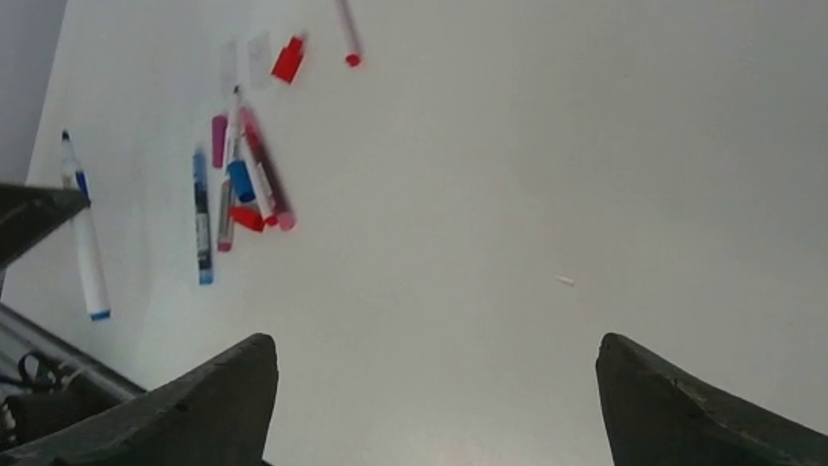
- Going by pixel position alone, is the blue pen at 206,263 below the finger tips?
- No
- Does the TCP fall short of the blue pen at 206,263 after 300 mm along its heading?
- No
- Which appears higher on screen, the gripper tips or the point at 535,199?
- The point at 535,199
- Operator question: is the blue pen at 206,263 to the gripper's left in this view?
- Yes
